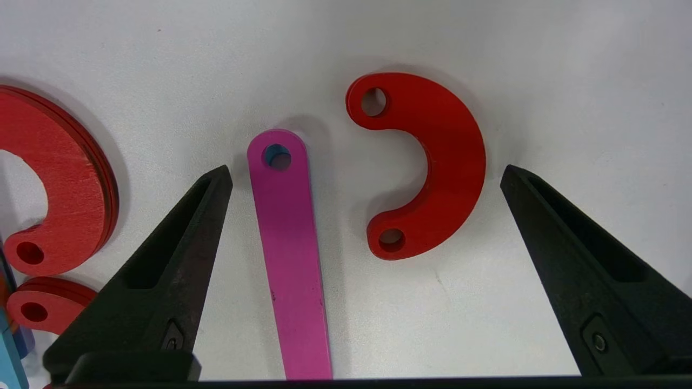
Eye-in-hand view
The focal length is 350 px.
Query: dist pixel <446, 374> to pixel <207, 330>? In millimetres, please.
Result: 110 millimeters
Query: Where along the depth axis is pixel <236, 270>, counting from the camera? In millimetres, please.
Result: 141 millimeters
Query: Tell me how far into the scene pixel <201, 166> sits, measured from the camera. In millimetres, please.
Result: 126 millimeters
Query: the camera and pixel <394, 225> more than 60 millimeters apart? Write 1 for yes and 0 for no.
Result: 1
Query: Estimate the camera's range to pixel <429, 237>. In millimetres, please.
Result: 128 millimeters
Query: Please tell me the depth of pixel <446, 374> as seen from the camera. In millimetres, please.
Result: 160 millimeters
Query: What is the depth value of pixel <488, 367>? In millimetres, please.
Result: 159 millimeters
